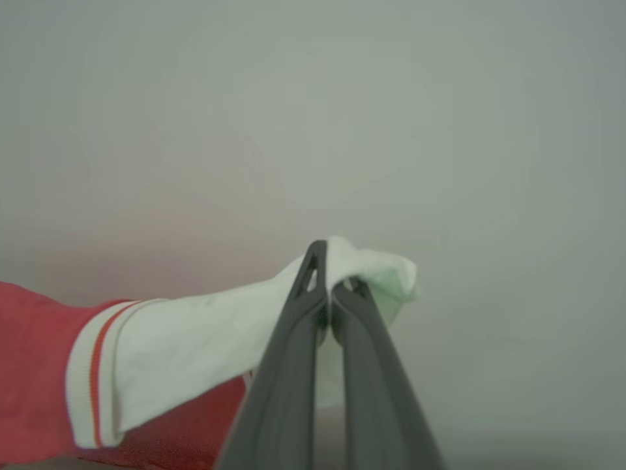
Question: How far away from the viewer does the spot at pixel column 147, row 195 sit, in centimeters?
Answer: 28.2

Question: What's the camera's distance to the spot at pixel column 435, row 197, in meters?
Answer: 0.246

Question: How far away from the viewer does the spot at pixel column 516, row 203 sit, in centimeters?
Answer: 23.9

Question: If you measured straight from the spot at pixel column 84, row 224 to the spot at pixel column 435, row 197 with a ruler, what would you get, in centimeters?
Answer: 31.9

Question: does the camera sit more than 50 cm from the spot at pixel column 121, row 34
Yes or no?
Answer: no

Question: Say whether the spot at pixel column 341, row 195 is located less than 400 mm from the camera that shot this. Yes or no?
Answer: yes

